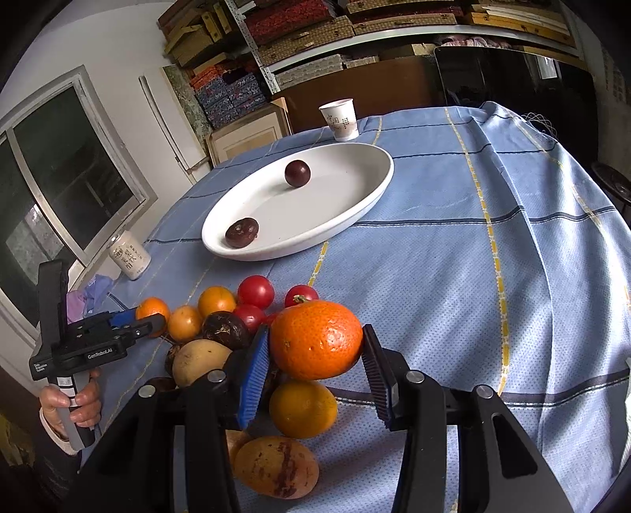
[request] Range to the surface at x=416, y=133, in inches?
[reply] 14.9 inches.
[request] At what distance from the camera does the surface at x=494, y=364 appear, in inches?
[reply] Estimated at 4.1 inches.
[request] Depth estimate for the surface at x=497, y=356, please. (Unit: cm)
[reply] That's 10.7 centimeters.
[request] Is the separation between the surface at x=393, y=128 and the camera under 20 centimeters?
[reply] no
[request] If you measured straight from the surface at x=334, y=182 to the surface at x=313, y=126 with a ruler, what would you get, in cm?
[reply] About 111.7 centimeters, straight-line.
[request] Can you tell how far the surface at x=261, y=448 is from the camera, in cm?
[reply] Looks like 9.3 centimeters.
